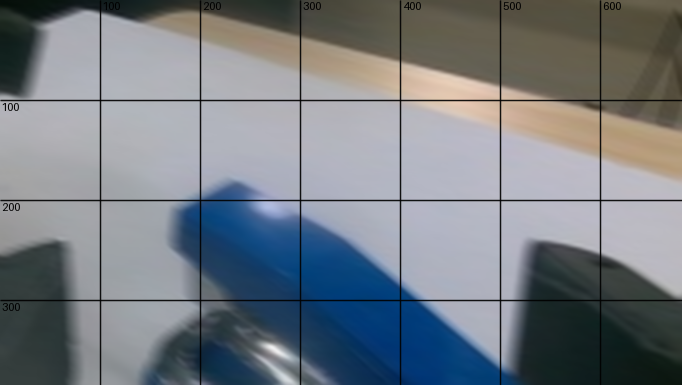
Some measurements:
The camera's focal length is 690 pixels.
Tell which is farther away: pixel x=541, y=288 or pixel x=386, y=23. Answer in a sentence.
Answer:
That would be pixel x=386, y=23.
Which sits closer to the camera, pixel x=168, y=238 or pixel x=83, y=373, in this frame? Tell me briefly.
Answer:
pixel x=83, y=373
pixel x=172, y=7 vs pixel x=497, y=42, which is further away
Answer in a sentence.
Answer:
Pixel x=497, y=42 lies farther out.
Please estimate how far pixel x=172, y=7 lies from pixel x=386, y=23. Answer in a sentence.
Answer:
They're about 64.4 centimeters apart.
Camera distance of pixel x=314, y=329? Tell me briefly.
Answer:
Somewhere near 15.5 centimeters.
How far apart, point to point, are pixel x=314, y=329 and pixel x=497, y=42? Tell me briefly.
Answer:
Just about 138.5 centimeters.
